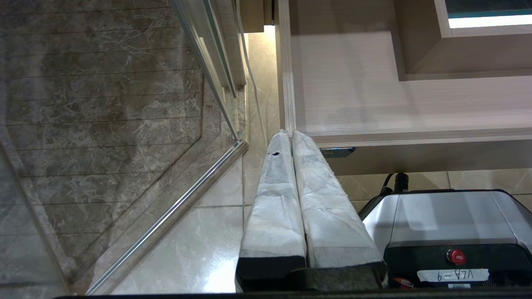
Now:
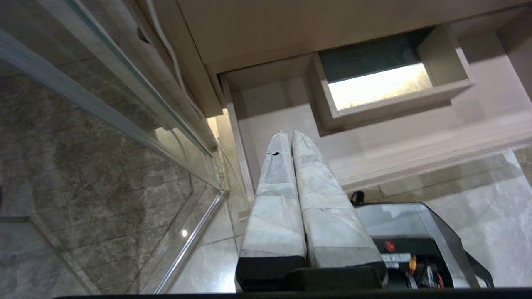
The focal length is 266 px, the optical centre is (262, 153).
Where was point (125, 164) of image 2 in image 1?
[125, 87]
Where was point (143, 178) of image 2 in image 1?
[143, 108]
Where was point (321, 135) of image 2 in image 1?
[401, 79]
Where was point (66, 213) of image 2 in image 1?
[40, 132]
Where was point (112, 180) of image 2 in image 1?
[104, 103]
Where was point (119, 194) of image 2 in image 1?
[109, 122]
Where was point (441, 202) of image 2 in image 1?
out of view
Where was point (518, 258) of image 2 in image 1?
out of view
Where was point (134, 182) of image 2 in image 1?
[131, 110]
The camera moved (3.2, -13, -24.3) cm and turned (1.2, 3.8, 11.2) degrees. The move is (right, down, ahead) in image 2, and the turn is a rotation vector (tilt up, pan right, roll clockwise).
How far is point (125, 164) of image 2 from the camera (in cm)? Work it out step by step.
In image 1: (125, 87)
Lens distortion: small
With the camera's turn undone = (125, 87) rotated by (-1.2, -3.8, -11.2) degrees = (92, 121)
Shift in y = 121 - 164 = -43 px
Pixels from centre = 121 - 153 = -32 px
Depth = (focal length * move down - pixels from centre * move ahead) / shift = (266 * (-13) - (-32) * (-24.3)) / (-43) = (-3458 - 777.6) / (-43) = -4235.6 / (-43) = 98.5 cm
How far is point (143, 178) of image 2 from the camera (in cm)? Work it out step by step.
In image 1: (143, 108)
Lens distortion: small
With the camera's turn undone = (143, 108) rotated by (-1.2, -3.8, -11.2) degrees = (115, 139)
Shift in y = 139 - 178 = -39 px
Pixels from centre = 139 - 153 = -14 px
Depth = (focal length * move down - pixels from centre * move ahead) / shift = (266 * (-13) - (-14) * (-24.3)) / (-39) = (-3458 - 340.2) / (-39) = -3798.2 / (-39) = 97.4 cm
